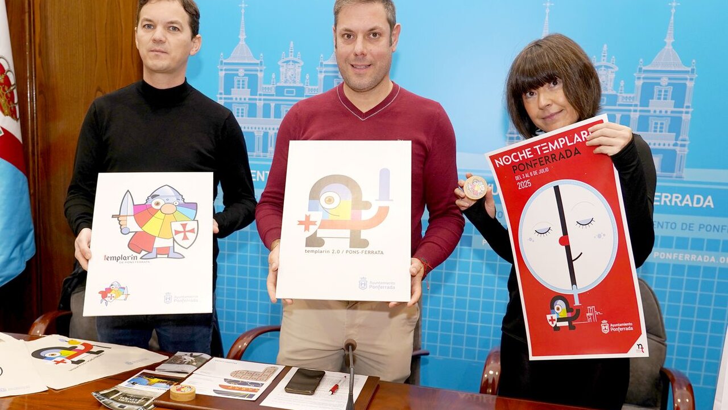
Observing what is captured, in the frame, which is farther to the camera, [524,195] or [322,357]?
[322,357]

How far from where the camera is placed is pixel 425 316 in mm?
2805

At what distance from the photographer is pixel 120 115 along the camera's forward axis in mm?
1889

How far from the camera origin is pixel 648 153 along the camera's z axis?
146 cm

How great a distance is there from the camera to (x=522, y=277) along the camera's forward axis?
4.84 feet

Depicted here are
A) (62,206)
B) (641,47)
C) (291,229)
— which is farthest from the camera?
(62,206)

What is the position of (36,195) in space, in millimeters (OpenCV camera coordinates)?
(-1942, -59, 2953)

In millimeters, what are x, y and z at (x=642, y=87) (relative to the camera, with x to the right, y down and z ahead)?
(1374, -577, 2461)

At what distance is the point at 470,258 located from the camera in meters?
2.71

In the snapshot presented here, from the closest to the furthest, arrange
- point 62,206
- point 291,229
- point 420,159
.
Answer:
1. point 291,229
2. point 420,159
3. point 62,206

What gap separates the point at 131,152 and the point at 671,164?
2462mm

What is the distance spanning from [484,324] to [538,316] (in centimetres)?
133

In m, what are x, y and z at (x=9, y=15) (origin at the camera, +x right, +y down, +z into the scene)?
(-2.02, -1.08, 2.85)

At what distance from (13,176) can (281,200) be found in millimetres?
1756

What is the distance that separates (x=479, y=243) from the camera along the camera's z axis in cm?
269

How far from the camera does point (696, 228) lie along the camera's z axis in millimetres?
2467

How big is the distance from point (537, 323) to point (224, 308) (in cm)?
206

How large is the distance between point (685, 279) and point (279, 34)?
97.9 inches

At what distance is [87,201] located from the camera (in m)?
1.87

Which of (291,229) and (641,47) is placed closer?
(291,229)

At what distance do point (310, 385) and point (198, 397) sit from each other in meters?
0.29

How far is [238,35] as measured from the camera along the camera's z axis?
283cm
